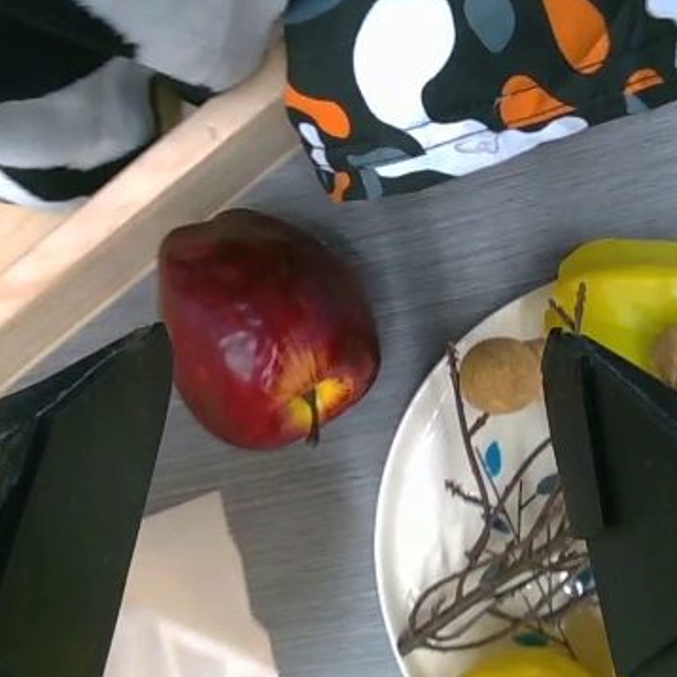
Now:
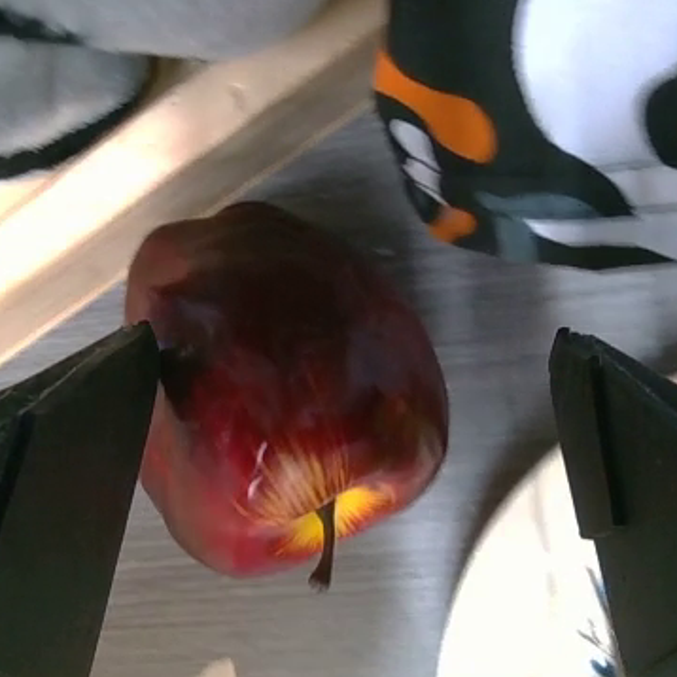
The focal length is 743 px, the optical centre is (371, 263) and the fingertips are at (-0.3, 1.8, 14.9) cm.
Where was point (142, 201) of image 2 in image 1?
[155, 202]
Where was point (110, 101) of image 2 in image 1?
[131, 143]
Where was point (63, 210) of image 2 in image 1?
[102, 213]
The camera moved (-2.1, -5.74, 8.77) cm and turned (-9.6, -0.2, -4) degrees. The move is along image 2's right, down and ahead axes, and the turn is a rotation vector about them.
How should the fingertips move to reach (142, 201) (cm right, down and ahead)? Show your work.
Same point in image 1: (155, 202)
Lens distortion: small
Corrected for the turn = (155, 202) rotated by (9.6, 0.2, 4) degrees = (161, 58)
Shift in y = 58 - 201 = -143 px
Pixels from centre = 58 - 263 = -205 px
Depth = (focal length * move down - pixels from centre * move ahead) / shift = (743 * (-5.74) - (-205) * 8.77) / (-143) = (-4264.82 - (-1797.85)) / (-143) = -2466.97 / (-143) = 17.3 cm
Right of the camera = (x - centre x) * depth / focal length = (142 - 371) * 17.3 / 743 = -5.3 cm
Down from the camera = (y - centre y) * depth / focal length = (201 - 263) * 17.3 / 743 = -1.4 cm
From the fingertips = (right, down, depth) - fingertips = (-5.3, -1.4, 17.3) - (-0.3, 1.8, 14.9) = (-5.0, -3.2, 2.4) cm
If I closed now, would that point be between the fingertips? no
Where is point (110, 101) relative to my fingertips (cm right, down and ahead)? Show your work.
Same point in image 1: (131, 143)
Lens distortion: small
Corrected for the turn = (131, 143) rotated by (9.6, 0.2, 4) degrees = (137, -7)
Shift in y = -7 - 101 = -108 px
Pixels from centre = -7 - 263 = -270 px
Depth = (focal length * move down - pixels from centre * move ahead) / shift = (743 * (-5.74) - (-270) * 8.77) / (-108) = (-4264.82 - (-2367.9)) / (-108) = -1896.92 / (-108) = 17.6 cm
Right of the camera = (x - centre x) * depth / focal length = (110 - 371) * 17.6 / 743 = -6.2 cm
Down from the camera = (y - centre y) * depth / focal length = (101 - 263) * 17.6 / 743 = -3.8 cm
From the fingertips = (right, down, depth) - fingertips = (-6.2, -3.8, 17.6) - (-0.3, 1.8, 14.9) = (-5.9, -5.6, 2.7) cm
If I closed now, would that point be between the fingertips? no
